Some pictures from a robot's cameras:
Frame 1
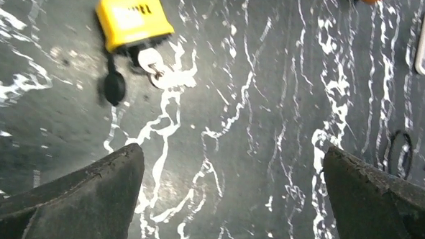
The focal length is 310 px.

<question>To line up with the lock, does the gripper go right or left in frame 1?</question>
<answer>left</answer>
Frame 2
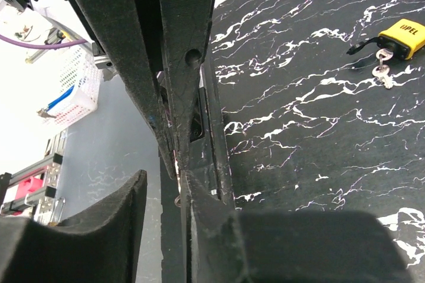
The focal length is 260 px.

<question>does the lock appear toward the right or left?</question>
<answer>right</answer>
